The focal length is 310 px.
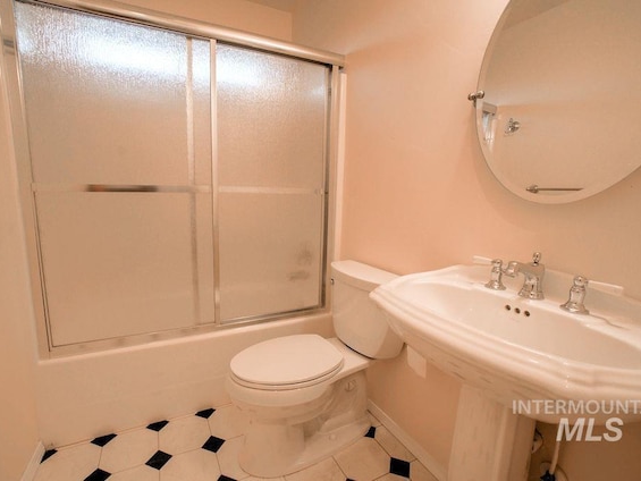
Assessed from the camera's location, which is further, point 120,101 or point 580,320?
point 120,101

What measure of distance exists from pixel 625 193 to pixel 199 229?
1519mm

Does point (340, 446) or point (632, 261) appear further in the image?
point (340, 446)

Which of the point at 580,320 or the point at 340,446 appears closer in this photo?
the point at 580,320

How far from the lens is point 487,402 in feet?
2.59

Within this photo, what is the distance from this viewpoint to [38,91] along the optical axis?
3.79 feet

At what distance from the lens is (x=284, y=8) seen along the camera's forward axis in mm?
2076

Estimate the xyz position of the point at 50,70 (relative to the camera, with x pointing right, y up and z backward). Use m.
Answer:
(-1.05, 0.66, -1.16)

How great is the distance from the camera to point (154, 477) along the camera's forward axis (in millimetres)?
1169

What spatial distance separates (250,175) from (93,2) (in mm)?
869

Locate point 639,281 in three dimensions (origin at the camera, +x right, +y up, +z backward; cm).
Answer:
(73, -10, -72)

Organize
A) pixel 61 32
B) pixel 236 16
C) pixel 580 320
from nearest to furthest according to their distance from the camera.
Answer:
pixel 580 320, pixel 61 32, pixel 236 16

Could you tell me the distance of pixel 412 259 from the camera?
1296 millimetres

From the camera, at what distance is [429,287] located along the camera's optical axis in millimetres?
942

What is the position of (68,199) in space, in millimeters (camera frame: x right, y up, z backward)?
(-1049, 172, -1245)

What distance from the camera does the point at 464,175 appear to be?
109 cm

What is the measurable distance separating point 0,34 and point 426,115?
1.58m

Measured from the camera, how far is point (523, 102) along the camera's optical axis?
3.03ft

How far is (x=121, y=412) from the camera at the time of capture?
138 centimetres

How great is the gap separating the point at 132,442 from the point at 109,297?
0.65 meters

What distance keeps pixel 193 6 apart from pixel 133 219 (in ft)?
4.67

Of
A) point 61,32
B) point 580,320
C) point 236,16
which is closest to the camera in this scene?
point 580,320

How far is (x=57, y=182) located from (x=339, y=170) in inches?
51.1
